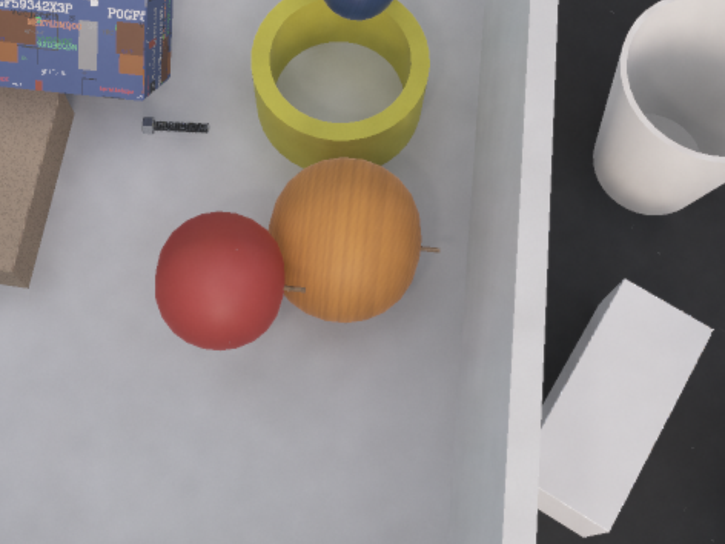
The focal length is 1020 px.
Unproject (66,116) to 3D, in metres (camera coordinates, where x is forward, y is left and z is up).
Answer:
(0.563, 0.166, 0.087)

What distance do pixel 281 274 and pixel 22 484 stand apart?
17.9cm

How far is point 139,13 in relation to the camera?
1.666 feet

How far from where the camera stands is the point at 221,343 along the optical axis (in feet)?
1.509

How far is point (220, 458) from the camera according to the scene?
523mm

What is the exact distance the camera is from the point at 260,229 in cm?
46.5

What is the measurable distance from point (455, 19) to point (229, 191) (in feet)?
0.564

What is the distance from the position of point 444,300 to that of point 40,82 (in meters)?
0.243

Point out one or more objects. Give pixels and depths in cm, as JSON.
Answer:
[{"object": "block", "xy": [613, 404], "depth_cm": 49.2}]

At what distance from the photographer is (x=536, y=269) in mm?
383

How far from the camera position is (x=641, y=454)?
48.5cm

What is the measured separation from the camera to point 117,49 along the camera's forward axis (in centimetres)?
51.5

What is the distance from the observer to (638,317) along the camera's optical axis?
19.88 inches

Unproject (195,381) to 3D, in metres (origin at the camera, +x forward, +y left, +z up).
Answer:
(0.534, 0.088, -0.058)
